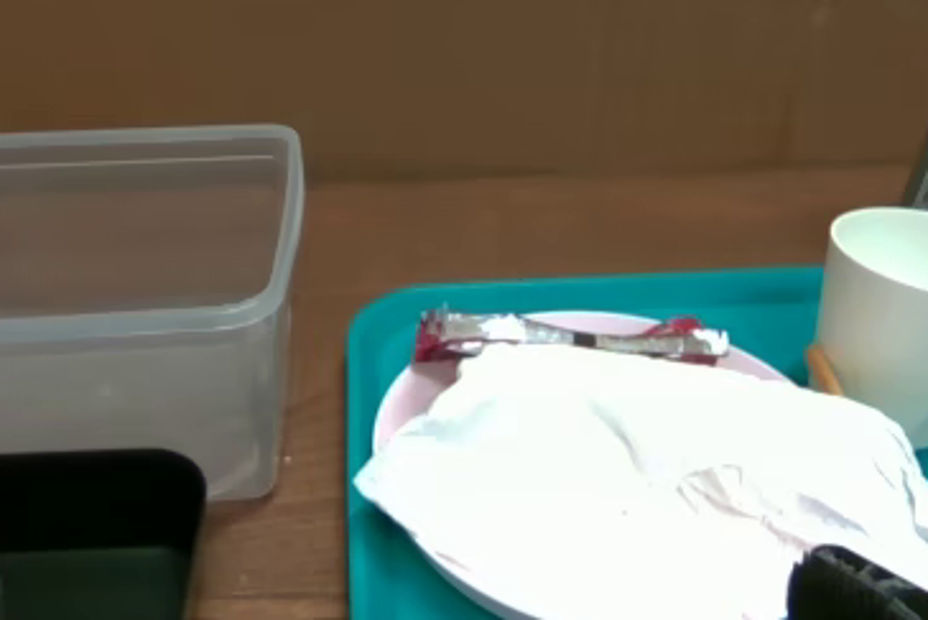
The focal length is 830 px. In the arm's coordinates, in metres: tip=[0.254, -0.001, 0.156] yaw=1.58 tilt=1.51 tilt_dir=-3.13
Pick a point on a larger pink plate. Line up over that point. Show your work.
Larger pink plate: at (493, 600)
Spot straight below the gripper: below the image
Error right in the image ≈ 0.030 m
Error up in the image ≈ 0.112 m
Image right, in the arm's axes = (cos(yaw), sin(yaw)) = (cos(1.58), sin(1.58)) = (-0.009, 1.000)
Image up, in the arm's axes = (-sin(yaw), cos(yaw)) = (-1.000, -0.009)
Move = error right × image right + error up × image up = 0.030 × (-0.009, 1.000) + 0.112 × (-1.000, -0.009) = (-0.112, 0.029) m
Target = tip + move = (0.254, -0.001) + (-0.112, 0.029) = (0.142, 0.028) m
Length of the move = √((-0.112)² + 0.029²) = 0.116 m
Lined up to begin with (within 0.02 m)? 0.116 ≥ 0.02, so no
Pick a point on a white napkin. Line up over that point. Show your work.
White napkin: at (625, 483)
Spot straight below the gripper: below the image
Error right in the image ≈ 0.080 m
Error up in the image ≈ 0.156 m
Image right, in the arm's axes = (cos(yaw), sin(yaw)) = (cos(1.58), sin(1.58)) = (-0.009, 1.000)
Image up, in the arm's axes = (-sin(yaw), cos(yaw)) = (-1.000, -0.009)
Move = error right × image right + error up × image up = 0.080 × (-0.009, 1.000) + 0.156 × (-1.000, -0.009) = (-0.157, 0.079) m
Target = tip + move = (0.254, -0.001) + (-0.157, 0.079) = (0.097, 0.078) m
Length of the move = √((-0.157)² + 0.079²) = 0.176 m
Lined up to begin with (within 0.02 m)? 0.176 ≥ 0.02, so no
